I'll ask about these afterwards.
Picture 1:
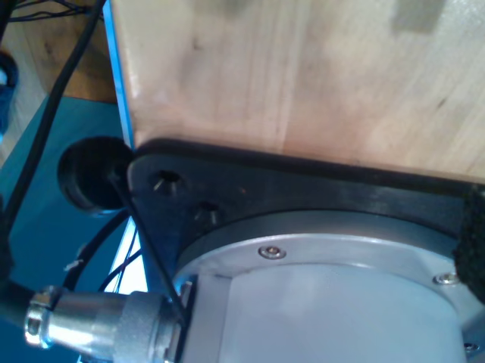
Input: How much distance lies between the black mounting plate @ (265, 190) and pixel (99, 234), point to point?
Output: about 11.0 cm
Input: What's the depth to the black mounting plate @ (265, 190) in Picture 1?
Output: about 13.0 cm
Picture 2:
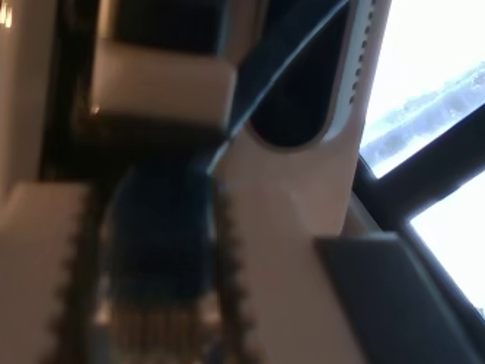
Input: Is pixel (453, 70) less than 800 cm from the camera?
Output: yes
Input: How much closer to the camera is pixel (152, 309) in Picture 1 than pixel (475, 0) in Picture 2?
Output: 341.1 cm
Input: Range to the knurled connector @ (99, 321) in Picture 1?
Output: about 14.8 cm
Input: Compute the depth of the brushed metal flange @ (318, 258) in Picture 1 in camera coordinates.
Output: about 13.9 cm
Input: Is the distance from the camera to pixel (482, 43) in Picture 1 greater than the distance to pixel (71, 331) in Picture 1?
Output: no
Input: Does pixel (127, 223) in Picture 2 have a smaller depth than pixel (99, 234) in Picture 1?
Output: yes
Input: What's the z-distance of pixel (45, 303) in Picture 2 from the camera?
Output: about 8.5 cm
